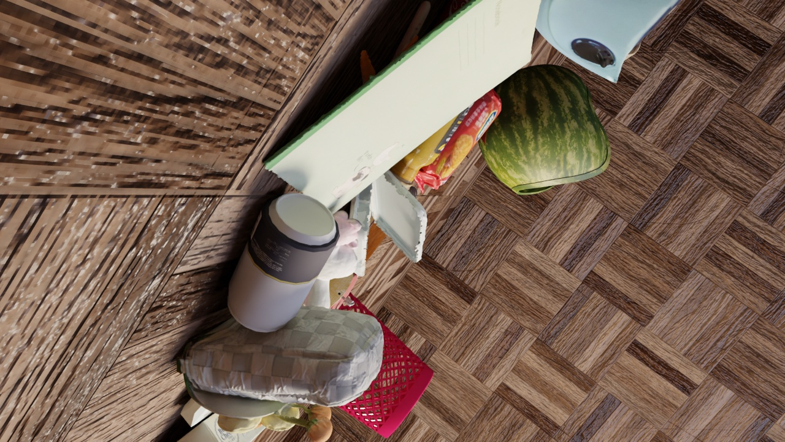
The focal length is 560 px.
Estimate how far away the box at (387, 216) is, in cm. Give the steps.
Edges: (356, 195), (420, 259)
Actual size ≈ 10.8 cm
Apparent size = √((420 − 356)² + (259 − 195)²) = 91 px
Depth = focal length × actual size / apparent size = 560 × 10.8 / 91 = 66.5 cm
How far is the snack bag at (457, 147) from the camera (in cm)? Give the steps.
Edges: (498, 94), (420, 191)
Actual size ≈ 17.2 cm
Apparent size = √((498 − 420)² + (191 − 94)²) = 124 px
Depth = focal length × actual size / apparent size = 560 × 17.2 / 124 = 77.7 cm
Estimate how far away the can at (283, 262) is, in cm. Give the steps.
Edges: (314, 198), (249, 329)
Actual size ≈ 12.2 cm
Apparent size = √((314 − 249)² + (329 − 198)²) = 146 px
Depth = focal length × actual size / apparent size = 560 × 12.2 / 146 = 46.8 cm
